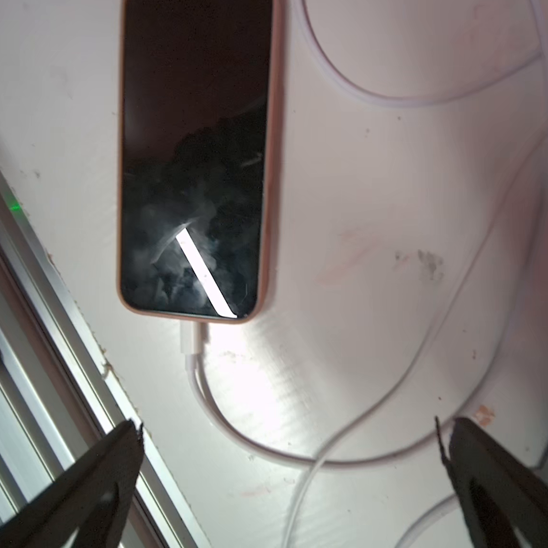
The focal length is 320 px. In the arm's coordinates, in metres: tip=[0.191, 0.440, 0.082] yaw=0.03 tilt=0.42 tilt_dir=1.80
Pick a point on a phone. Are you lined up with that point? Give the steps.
Phone: at (194, 148)
Spot straight below the gripper: (303, 355)
Gap right in the image ≈ -0.050 m
Gap up in the image ≈ 0.094 m
Image right, in the arm's axes = (cos(yaw), sin(yaw)) = (cos(0.03), sin(0.03)) = (1.000, 0.030)
Image up, in the arm's axes = (-sin(yaw), cos(yaw)) = (-0.030, 1.000)
Move = gap right · image right + gap up · image up = -0.050 · (1.000, 0.030) + 0.094 · (-0.030, 1.000) = (-0.053, 0.092) m
New position = tip + move = (0.191, 0.440) + (-0.053, 0.092) = (0.138, 0.532) m
Distance to move = √((-0.053)² + 0.092²) = 0.106 m
Lined up (within 0.02 m)? 0.106 ≥ 0.02, so no
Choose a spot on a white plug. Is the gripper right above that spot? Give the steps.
White plug: at (191, 341)
Spot straight below the gripper: (303, 355)
Gap right in the image ≈ -0.057 m
Gap up in the image ≈ 0.005 m
Image right, in the arm's axes = (cos(yaw), sin(yaw)) = (cos(0.03), sin(0.03)) = (1.000, 0.030)
Image up, in the arm's axes = (-sin(yaw), cos(yaw)) = (-0.030, 1.000)
Move = gap right · image right + gap up · image up = -0.057 · (1.000, 0.030) + 0.005 · (-0.030, 1.000) = (-0.057, 0.003) m
New position = tip + move = (0.191, 0.440) + (-0.057, 0.003) = (0.134, 0.443) m
Distance to move = √((-0.057)² + 0.003²) = 0.057 m
Lined up (within 0.02 m)? 0.057 ≥ 0.02, so no
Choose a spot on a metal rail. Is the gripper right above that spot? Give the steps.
Metal rail: at (35, 272)
Spot straight below the gripper: (303, 355)
Gap right in the image ≈ -0.144 m
Gap up in the image ≈ 0.037 m
Image right, in the arm's axes = (cos(yaw), sin(yaw)) = (cos(0.03), sin(0.03)) = (1.000, 0.030)
Image up, in the arm's axes = (-sin(yaw), cos(yaw)) = (-0.030, 1.000)
Move = gap right · image right + gap up · image up = -0.144 · (1.000, 0.030) + 0.037 · (-0.030, 1.000) = (-0.145, 0.033) m
New position = tip + move = (0.191, 0.440) + (-0.145, 0.033) = (0.046, 0.473) m
Distance to move = √((-0.145)² + 0.033²) = 0.149 m
Lined up (within 0.02 m)? 0.149 ≥ 0.02, so no
